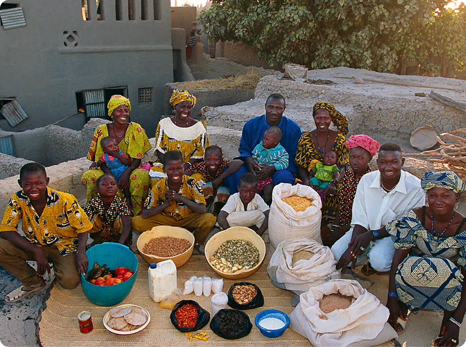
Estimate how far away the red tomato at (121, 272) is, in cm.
306.4
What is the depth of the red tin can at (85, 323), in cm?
263.5
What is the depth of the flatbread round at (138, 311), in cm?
280.7
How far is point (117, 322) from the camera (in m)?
2.672
